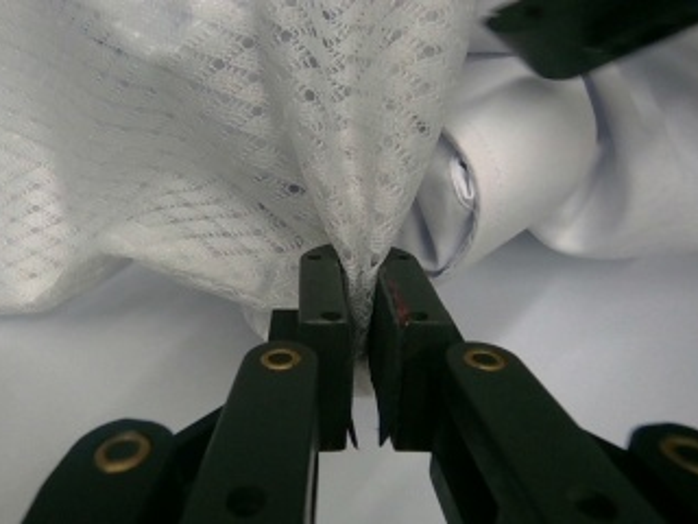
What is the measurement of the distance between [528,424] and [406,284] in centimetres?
3.4

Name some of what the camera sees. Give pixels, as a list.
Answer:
- mesh fabric (337, 164)

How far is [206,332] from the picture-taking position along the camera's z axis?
149 millimetres

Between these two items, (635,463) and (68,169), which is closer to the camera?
(635,463)

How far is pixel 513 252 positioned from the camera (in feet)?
0.568

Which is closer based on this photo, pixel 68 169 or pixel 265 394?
pixel 265 394

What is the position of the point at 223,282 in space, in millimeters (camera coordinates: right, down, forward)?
(-33, 5, 120)

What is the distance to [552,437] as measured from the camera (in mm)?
57

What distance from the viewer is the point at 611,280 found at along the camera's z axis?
0.572 ft

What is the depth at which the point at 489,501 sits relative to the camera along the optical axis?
0.203 ft

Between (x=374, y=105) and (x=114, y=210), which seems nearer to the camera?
(x=374, y=105)

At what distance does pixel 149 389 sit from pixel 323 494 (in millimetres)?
61

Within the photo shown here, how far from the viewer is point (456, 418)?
6.6 centimetres

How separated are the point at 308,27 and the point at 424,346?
2.32 inches

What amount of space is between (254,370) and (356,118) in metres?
0.048

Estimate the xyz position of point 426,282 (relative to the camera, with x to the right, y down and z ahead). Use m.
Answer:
(0.014, 0.004, 0.088)

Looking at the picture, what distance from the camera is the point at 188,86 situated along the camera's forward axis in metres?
0.108

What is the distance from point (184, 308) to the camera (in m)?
0.150
